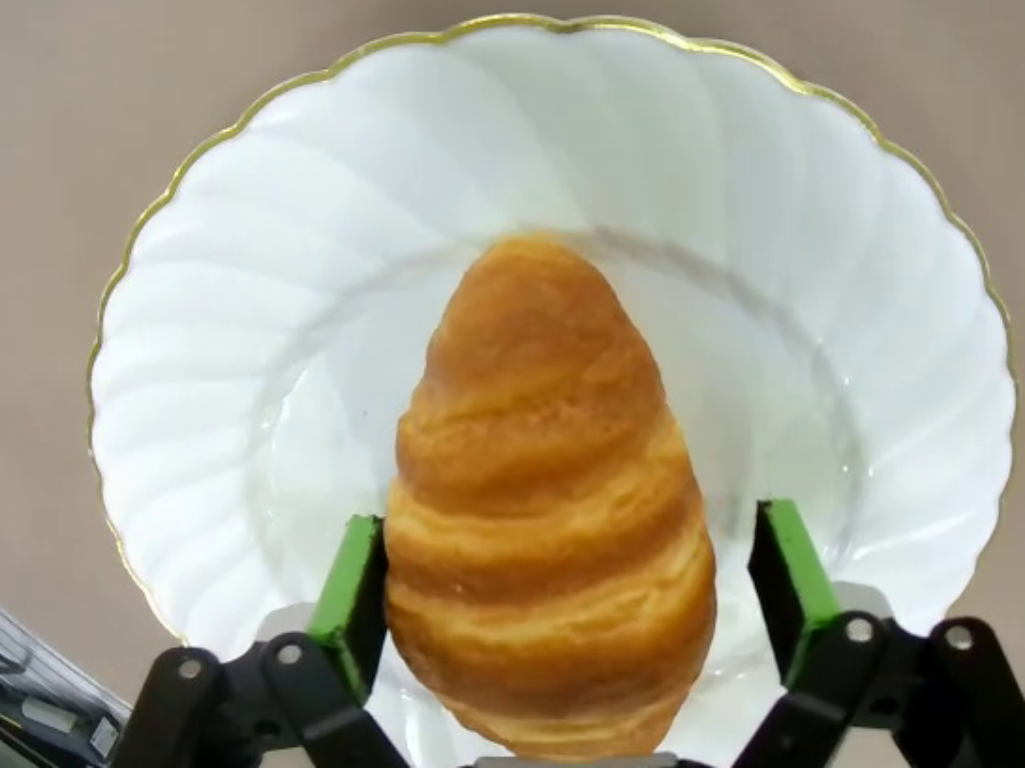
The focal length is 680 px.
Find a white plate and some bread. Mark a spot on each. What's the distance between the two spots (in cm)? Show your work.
White plate: pixel (218, 254), depth ≈ 11.9 cm
Bread: pixel (550, 498), depth ≈ 10.7 cm
Offset across the image ≈ 7.6 cm
Depth offset = 11.9 - 10.7 = 1.2 cm
Distance = √(offset across the image² + depth offset²) = √(7.6² + 1.2²) = 7.7 cm
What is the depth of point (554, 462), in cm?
10.7
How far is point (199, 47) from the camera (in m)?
0.113
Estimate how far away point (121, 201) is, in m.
0.127
